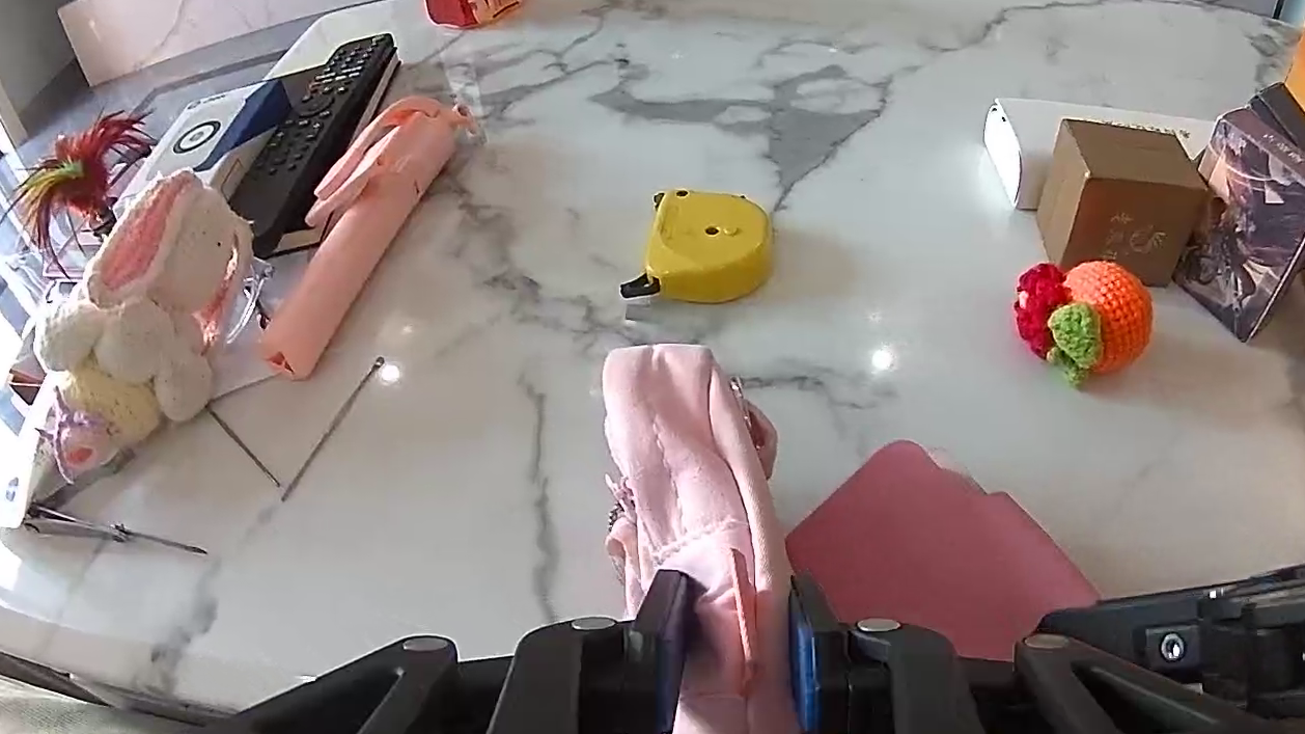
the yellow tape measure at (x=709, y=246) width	5 cm
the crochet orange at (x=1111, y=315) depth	26 cm
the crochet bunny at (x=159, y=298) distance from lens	26 cm
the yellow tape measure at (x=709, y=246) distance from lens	31 cm
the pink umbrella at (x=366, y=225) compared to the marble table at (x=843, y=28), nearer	the pink umbrella
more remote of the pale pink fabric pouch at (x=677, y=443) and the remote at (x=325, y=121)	the remote
